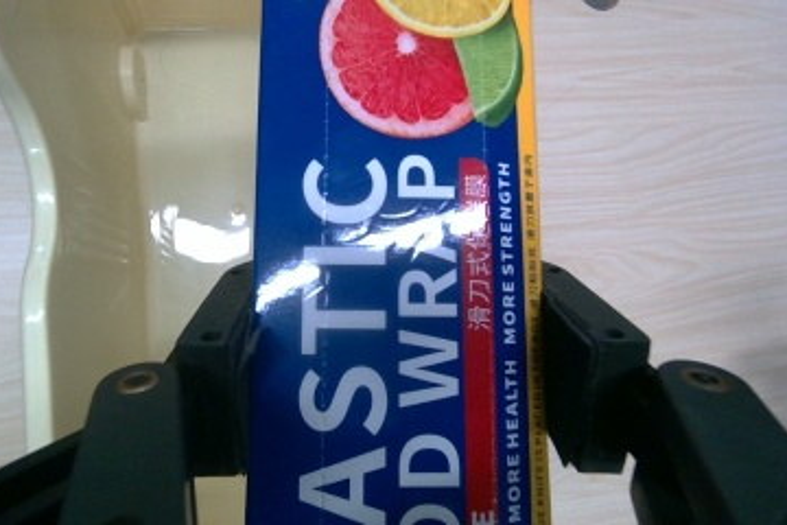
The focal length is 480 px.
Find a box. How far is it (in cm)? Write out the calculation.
Location: (396, 272)
Edge pixels: (254, 262), (541, 262)
Apparent size = 541 - 254 = 287 px
True size ≈ 5.2 cm
Distance = focal length * true size / apparent size = 480 * 5.2 / 287 = 8.7 cm
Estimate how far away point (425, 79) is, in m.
0.090
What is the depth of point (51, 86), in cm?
21.9
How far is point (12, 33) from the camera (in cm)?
19.2
